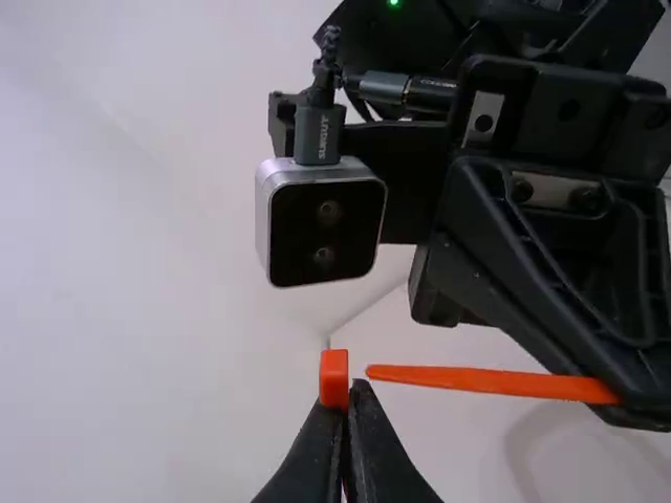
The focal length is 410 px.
Prompt: Not the pixel distance, the real one: how far is the spot at (545, 222) from the spot at (63, 396)? Use centimeters. Roughly is fine. Use a full sentence.
Response: Measured point to point, the spot at (545, 222) and the spot at (63, 396) are 45 cm apart.

Prompt: Depth to the spot at (545, 222), please. Use centimeters. Roughly is fine. Use a full sentence.
Response: Relative to the camera, the spot at (545, 222) sits at a depth of 12 cm.

Prompt: Can you estimate how far the spot at (70, 148) is from the spot at (128, 187)? Use centimeters. Roughly is fine. Use a full sentence.
Response: Measured in 3D, the distance from the spot at (128, 187) to the spot at (70, 148) is 10 cm.

Prompt: Find the distance between the spot at (586, 431) and the spot at (342, 301). Use centimeters. Roughly is fine. Use a full sentence.
Response: The spot at (586, 431) and the spot at (342, 301) are 63 cm apart.

Prompt: From this vantage point, how far off is the spot at (63, 396)? Use centimeters. Roughly is fine. Use a full sentence.
Response: The estimated depth of the spot at (63, 396) from the camera is 39 cm.

Prompt: Is it the spot at (586, 431) or the spot at (342, 301) that's farther from the camera? Use a full sentence.
Response: When the spot at (586, 431) and the spot at (342, 301) are compared by camera distance, the farther is the spot at (342, 301).

Prompt: Verify: the spot at (70, 148) has smaller depth from the camera than the spot at (49, 284).
Response: No.

